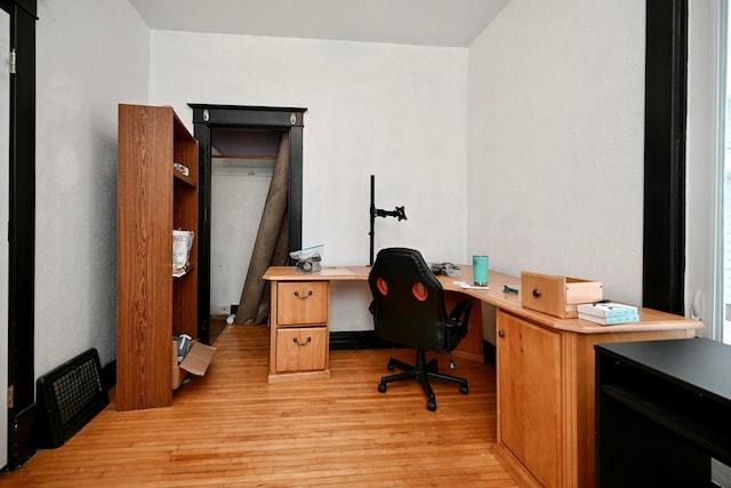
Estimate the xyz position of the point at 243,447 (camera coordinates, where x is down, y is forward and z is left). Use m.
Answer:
(0.97, 1.57, 0.58)

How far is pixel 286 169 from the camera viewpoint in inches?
133

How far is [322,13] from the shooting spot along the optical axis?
2.54m

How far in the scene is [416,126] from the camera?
300 cm

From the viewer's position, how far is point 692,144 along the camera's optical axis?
50.6 inches

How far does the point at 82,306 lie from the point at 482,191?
2.90m

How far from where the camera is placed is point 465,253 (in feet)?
10.1

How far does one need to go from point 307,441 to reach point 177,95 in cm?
282

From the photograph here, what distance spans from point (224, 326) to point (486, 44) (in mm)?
3694

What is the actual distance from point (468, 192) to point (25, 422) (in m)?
3.19

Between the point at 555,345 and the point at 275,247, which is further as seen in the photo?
the point at 275,247

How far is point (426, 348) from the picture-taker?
1.91 meters

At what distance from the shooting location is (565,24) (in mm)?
1879

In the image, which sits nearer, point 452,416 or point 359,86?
point 452,416

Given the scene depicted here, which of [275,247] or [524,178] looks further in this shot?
[275,247]

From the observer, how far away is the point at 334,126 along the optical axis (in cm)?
291

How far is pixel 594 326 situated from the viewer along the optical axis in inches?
42.8

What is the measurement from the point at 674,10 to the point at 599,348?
4.45 ft

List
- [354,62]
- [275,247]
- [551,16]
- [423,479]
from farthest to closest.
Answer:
[275,247], [354,62], [551,16], [423,479]

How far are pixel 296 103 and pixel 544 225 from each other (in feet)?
7.24

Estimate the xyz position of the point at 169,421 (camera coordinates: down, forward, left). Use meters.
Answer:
(0.95, 1.77, 1.06)

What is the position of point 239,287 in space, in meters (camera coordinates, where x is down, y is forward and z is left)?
(0.54, 4.06, 1.56)

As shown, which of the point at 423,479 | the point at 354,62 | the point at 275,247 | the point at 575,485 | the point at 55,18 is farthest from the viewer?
the point at 275,247
